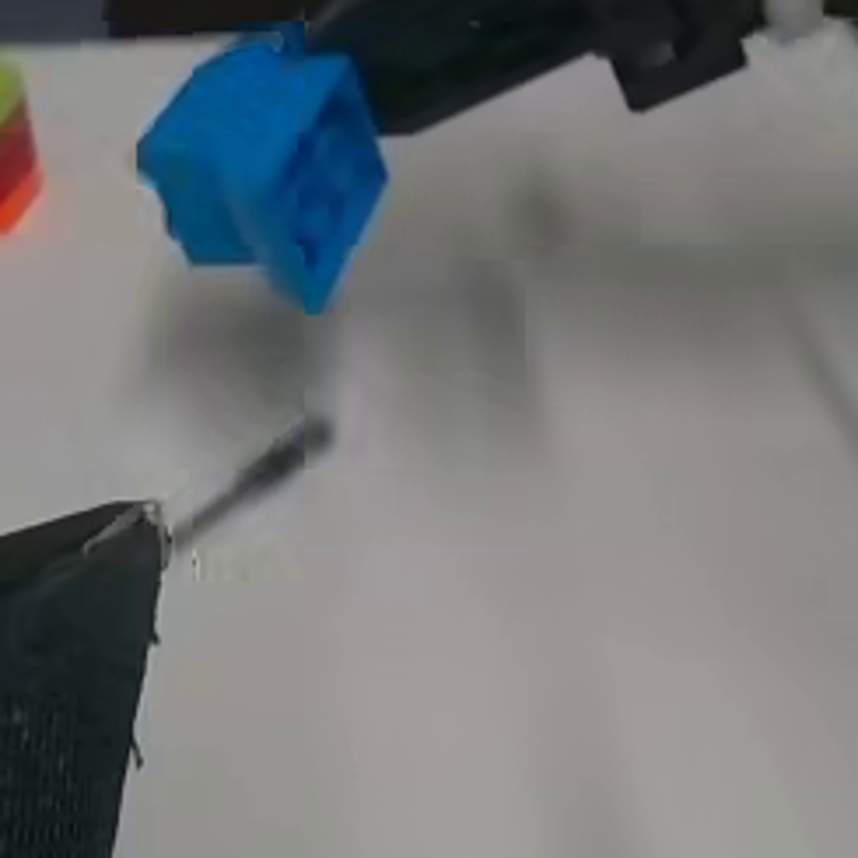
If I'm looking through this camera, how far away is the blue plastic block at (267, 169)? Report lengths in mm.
278
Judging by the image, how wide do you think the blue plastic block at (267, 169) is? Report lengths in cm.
5.0
